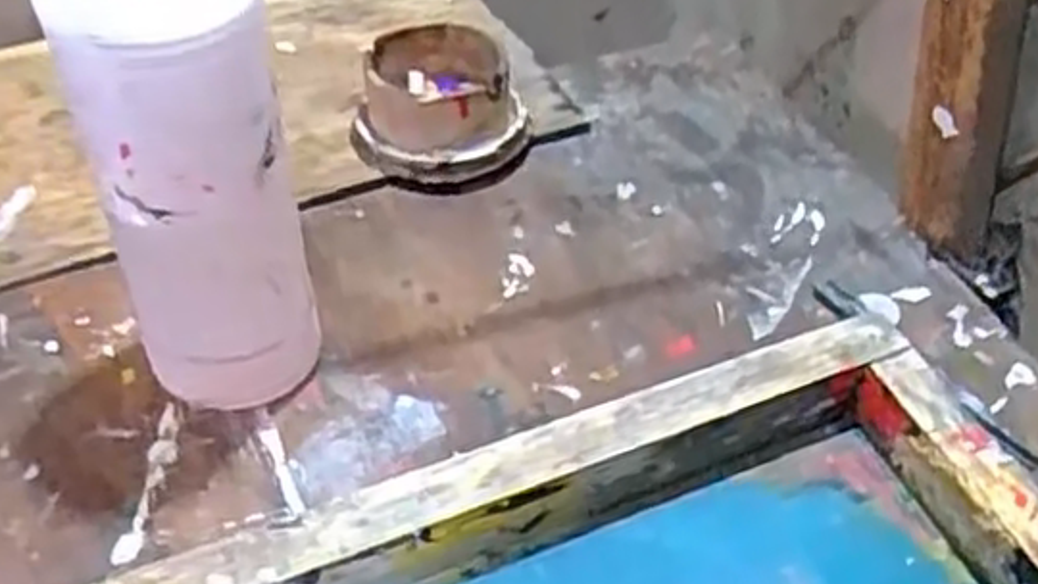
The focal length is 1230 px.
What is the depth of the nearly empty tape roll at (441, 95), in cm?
70.7
